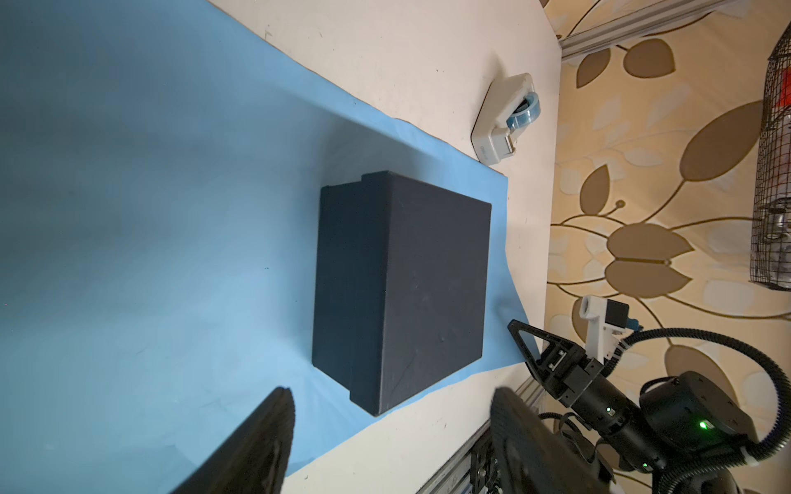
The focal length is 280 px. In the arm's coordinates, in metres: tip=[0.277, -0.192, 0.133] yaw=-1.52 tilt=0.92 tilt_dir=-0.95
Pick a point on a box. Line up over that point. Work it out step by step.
Box: at (402, 290)
Where the gripper would land: (250, 329)
Offset right in the picture ≈ 0.057 m
Offset up in the picture ≈ 0.024 m
Picture right, in the arm's axes = (cos(yaw), sin(yaw)) = (cos(-1.52), sin(-1.52)) = (0.051, -0.999)
Picture up, in the arm's axes = (-sin(yaw), cos(yaw)) = (0.999, 0.051)
Move = offset right × picture right + offset up × picture up = 0.057 × (0.051, -0.999) + 0.024 × (0.999, 0.051) = (0.027, -0.056) m
Target = tip + move = (0.277, -0.192) + (0.027, -0.056) = (0.304, -0.248) m
Length of the move = √(0.027² + (-0.056)²) = 0.062 m
Lined up to begin with (within 0.02 m)? 0.062 ≥ 0.02, so no
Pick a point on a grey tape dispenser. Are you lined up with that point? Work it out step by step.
Grey tape dispenser: at (507, 120)
Where the gripper would land: (250, 329)
Offset right in the picture ≈ 0.303 m
Offset up in the picture ≈ 0.200 m
Picture right, in the arm's axes = (cos(yaw), sin(yaw)) = (cos(-1.52), sin(-1.52)) = (0.051, -0.999)
Picture up, in the arm's axes = (-sin(yaw), cos(yaw)) = (0.999, 0.051)
Move = offset right × picture right + offset up × picture up = 0.303 × (0.051, -0.999) + 0.200 × (0.999, 0.051) = (0.215, -0.292) m
Target = tip + move = (0.277, -0.192) + (0.215, -0.292) = (0.492, -0.484) m
Length of the move = √(0.215² + (-0.292)²) = 0.363 m
Lined up (within 0.02 m)? 0.363 ≥ 0.02, so no
